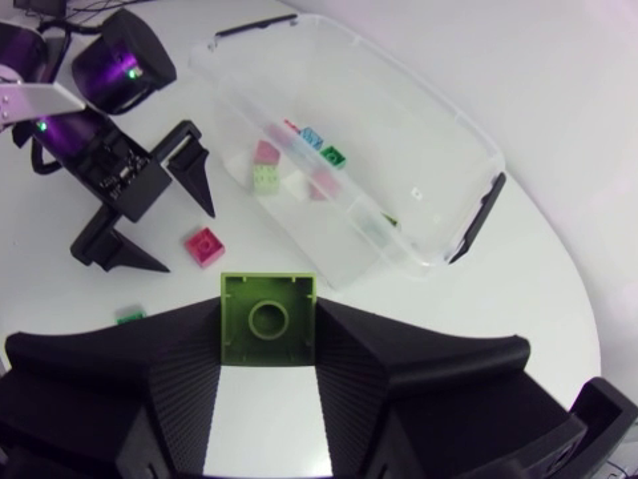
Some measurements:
(1) What is the true 3D distance from the light green brick near (x=266, y=317) to the point at (x=262, y=419)? No need to be exact. Answer in a sentence.
Solution: I'd say 236 mm.
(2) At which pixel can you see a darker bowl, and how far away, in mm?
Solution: I'd need a view that shows the darker bowl, and this one doesn't.
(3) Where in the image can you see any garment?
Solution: I don't see the garment anywhere in the frame.
